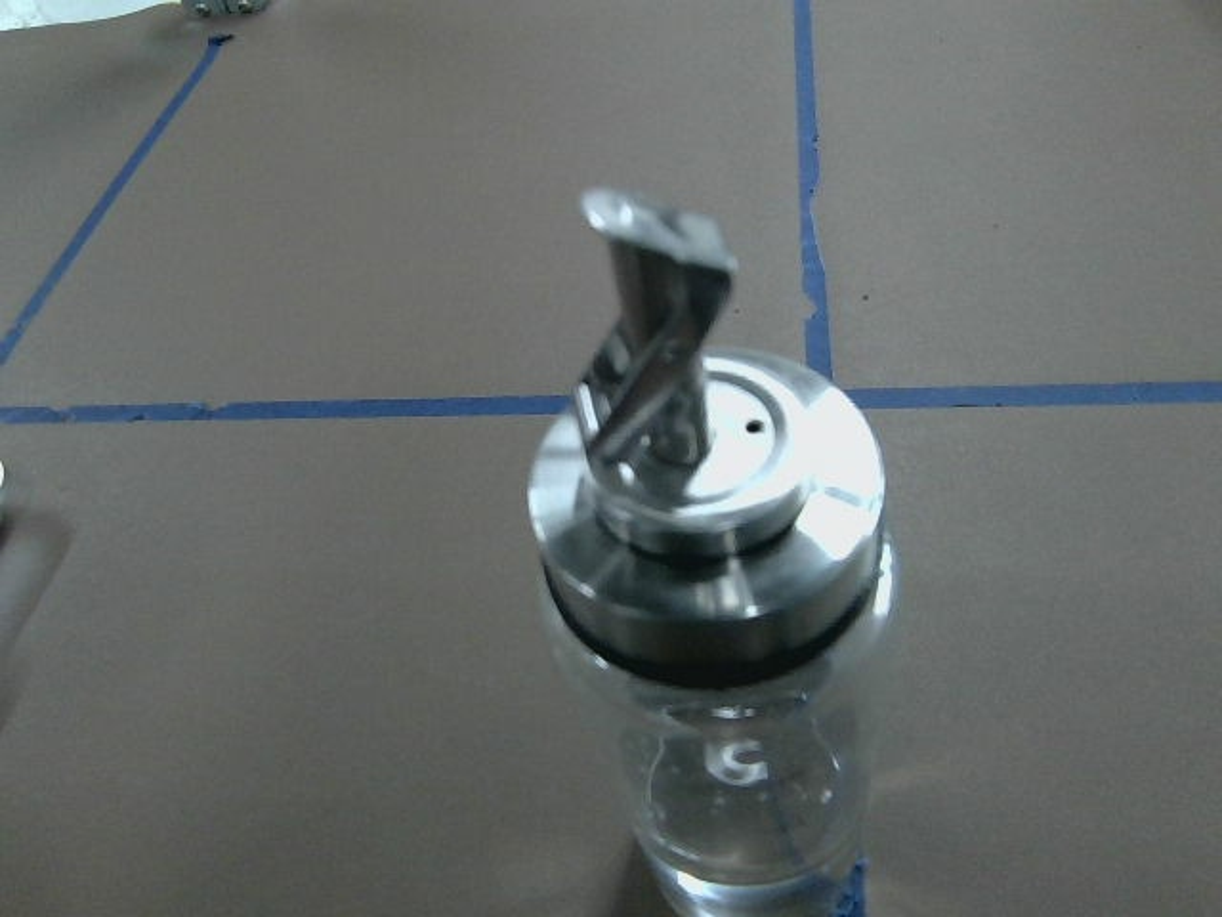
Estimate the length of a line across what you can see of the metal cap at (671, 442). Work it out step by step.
True span ≈ 4.9 cm
Edges: (556, 420), (882, 484)
Apparent span = √((882 − 556)² + (484 − 420)²) = 332 px
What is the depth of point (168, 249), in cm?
47.1
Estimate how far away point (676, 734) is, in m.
0.138
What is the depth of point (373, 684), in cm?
29.7
